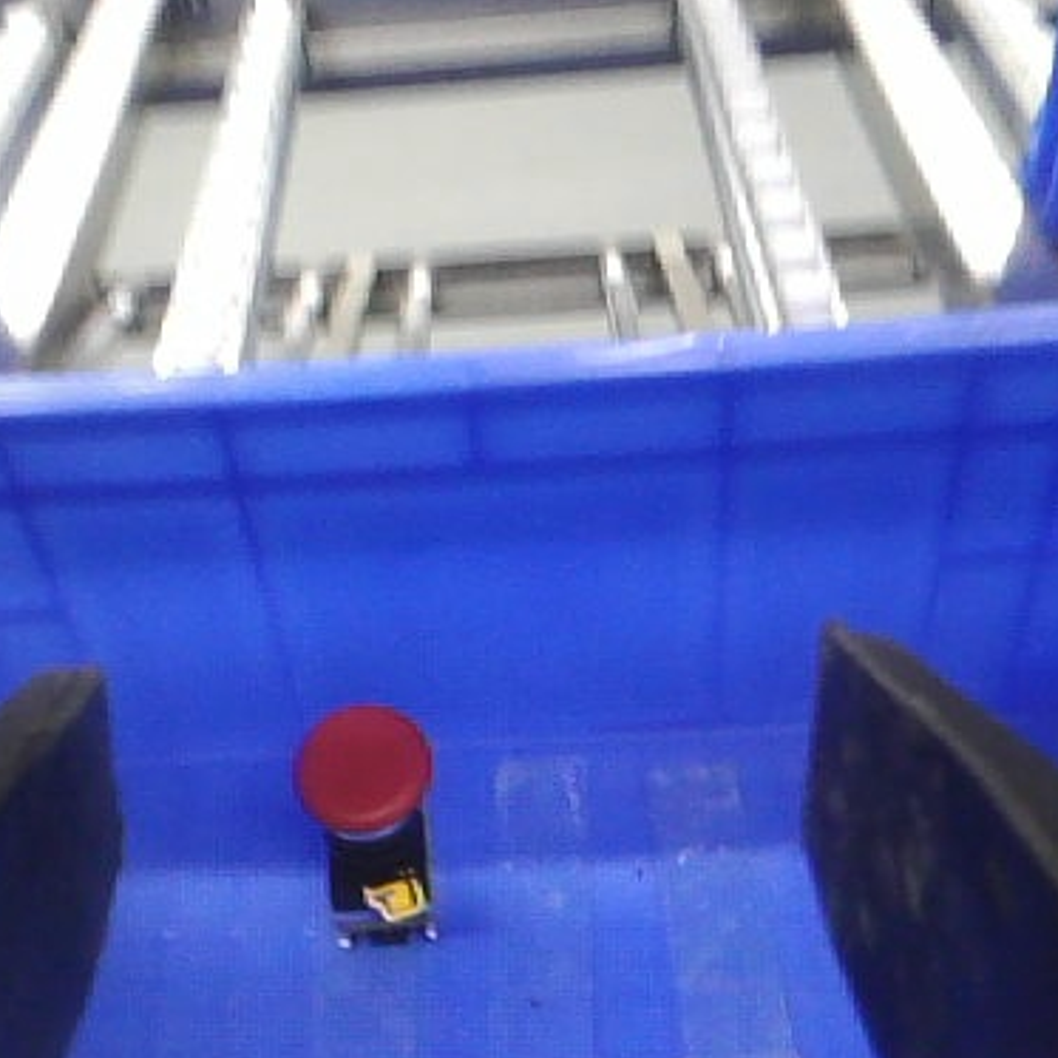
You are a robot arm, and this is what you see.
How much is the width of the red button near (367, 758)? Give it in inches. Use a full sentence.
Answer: For the red button near (367, 758), the width is 1.5 inches.
